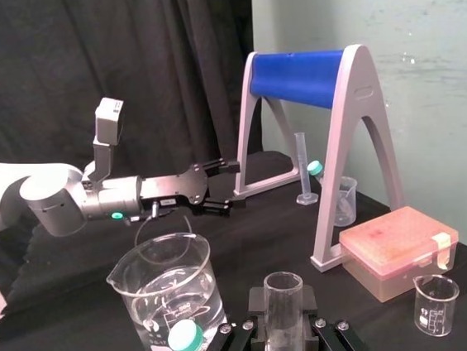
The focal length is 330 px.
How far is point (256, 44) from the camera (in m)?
1.425
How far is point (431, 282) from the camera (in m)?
0.334
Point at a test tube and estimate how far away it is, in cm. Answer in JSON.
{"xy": [287, 305], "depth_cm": 14.7}
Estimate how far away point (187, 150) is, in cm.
123.0
